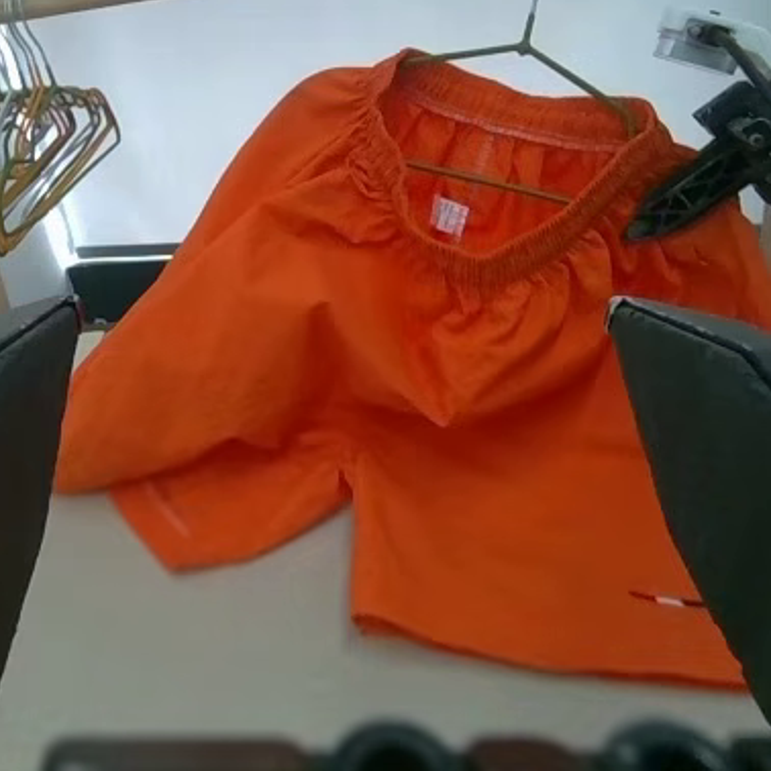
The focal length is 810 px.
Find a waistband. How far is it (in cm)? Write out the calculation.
Location: (580, 119)
Edges: (357, 148), (613, 203)
Span in the image = √((613 − 357)² + (203 − 148)²) = 262 px
Actual span ≈ 14.8 cm
Distance from the camera = focal length × actual span ÷ span in the image = 810 × 14.8 ÷ 262 = 45.8 cm
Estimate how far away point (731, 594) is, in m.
0.08
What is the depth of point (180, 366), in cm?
48.2
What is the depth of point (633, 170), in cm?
45.0
